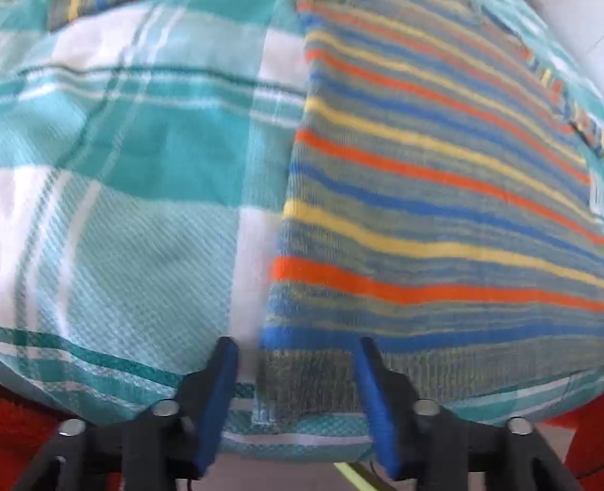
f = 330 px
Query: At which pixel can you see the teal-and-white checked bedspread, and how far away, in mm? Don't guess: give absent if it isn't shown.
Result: (89, 166), 131 mm
